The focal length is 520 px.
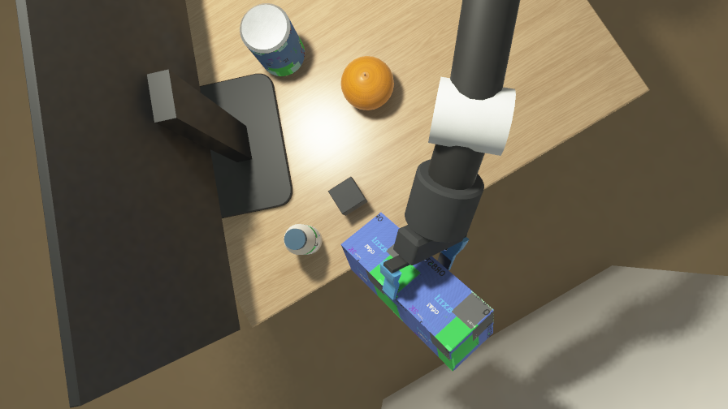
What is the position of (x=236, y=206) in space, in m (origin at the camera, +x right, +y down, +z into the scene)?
(-0.203, 0.003, 0.832)

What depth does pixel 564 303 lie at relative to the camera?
52.95 inches

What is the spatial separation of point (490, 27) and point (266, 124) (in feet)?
1.536

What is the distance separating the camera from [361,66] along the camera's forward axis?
0.767 meters

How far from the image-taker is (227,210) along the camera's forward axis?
833mm

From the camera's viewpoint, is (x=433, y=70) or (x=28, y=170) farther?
(x=28, y=170)

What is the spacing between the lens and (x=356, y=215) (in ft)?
2.700

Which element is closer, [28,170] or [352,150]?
[352,150]

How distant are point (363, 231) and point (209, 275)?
19.8 cm

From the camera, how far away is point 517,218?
147.6 centimetres

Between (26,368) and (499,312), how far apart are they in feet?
4.612

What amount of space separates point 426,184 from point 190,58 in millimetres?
403

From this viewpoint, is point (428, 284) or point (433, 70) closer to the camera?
point (428, 284)

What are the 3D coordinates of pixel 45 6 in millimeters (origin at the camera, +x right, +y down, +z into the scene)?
(-254, -158, 419)

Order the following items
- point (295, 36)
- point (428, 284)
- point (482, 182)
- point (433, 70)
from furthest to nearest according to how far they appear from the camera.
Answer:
point (433, 70)
point (295, 36)
point (428, 284)
point (482, 182)

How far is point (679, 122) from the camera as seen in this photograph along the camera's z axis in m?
1.456

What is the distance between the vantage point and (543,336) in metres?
1.185

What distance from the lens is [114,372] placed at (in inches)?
16.23

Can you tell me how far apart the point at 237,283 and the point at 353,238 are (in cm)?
26.0

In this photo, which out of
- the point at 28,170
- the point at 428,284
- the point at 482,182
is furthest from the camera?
the point at 28,170

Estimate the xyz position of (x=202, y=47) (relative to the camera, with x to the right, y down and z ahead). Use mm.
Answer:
(-267, -260, 869)

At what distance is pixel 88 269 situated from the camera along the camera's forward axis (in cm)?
40.7

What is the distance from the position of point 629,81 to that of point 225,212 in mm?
656
